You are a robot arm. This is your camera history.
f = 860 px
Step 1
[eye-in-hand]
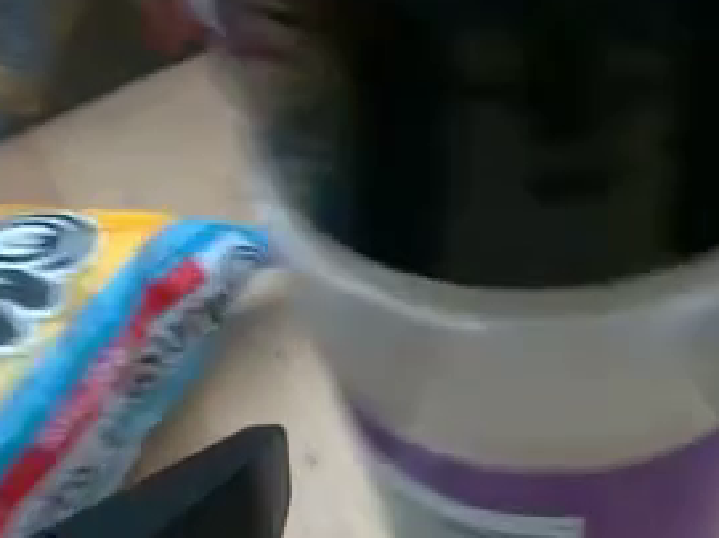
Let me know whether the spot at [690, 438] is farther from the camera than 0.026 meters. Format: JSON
{"value": true}
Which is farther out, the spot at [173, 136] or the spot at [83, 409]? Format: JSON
{"value": "spot at [173, 136]"}
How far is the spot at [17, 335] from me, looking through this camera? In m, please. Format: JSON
{"value_m": 0.126}
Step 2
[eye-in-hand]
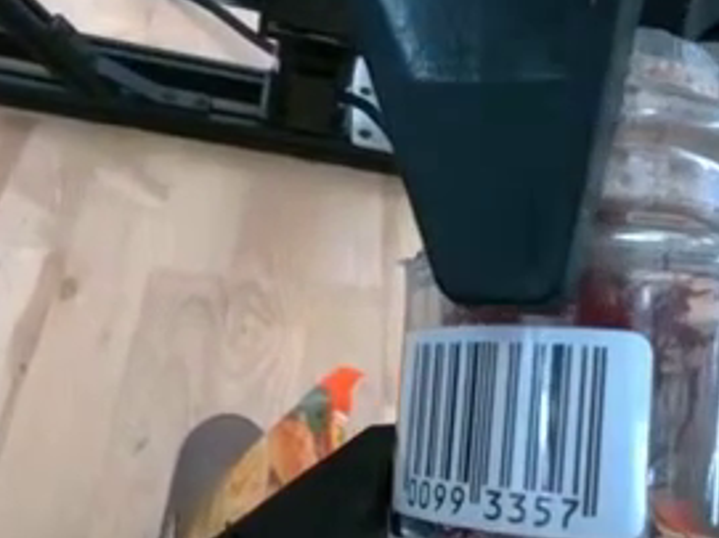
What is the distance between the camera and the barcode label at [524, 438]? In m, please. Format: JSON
{"value_m": 0.073}
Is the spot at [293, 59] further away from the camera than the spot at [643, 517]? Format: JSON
{"value": true}
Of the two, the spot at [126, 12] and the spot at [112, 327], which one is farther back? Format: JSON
{"value": "spot at [126, 12]"}
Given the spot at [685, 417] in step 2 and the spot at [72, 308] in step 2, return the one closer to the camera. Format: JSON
{"value": "spot at [685, 417] in step 2"}
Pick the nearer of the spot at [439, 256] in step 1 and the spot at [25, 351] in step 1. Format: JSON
{"value": "spot at [439, 256] in step 1"}
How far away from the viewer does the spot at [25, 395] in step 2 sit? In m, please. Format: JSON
{"value_m": 0.457}
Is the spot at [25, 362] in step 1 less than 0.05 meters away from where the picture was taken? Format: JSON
{"value": false}
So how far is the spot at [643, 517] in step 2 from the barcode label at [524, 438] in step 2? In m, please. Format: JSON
{"value_m": 0.012}
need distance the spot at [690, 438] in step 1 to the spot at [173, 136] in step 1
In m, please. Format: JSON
{"value_m": 0.177}
